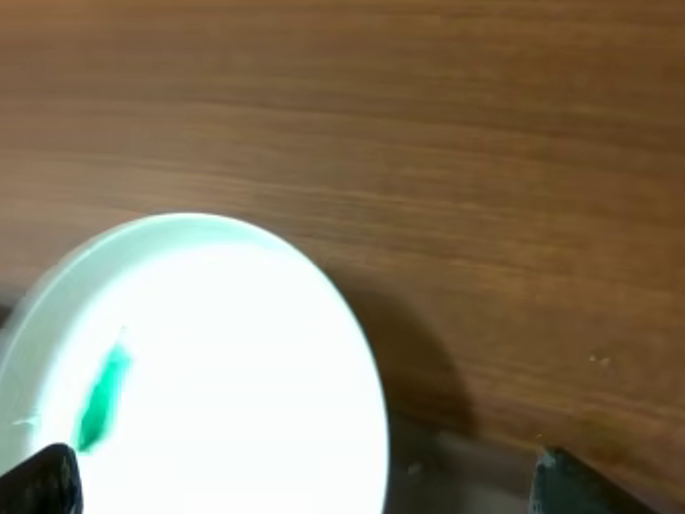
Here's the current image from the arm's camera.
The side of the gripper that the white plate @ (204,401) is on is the left.
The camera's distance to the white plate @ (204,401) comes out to 275 mm.
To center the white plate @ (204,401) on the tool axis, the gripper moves 45 mm left and 106 mm down.
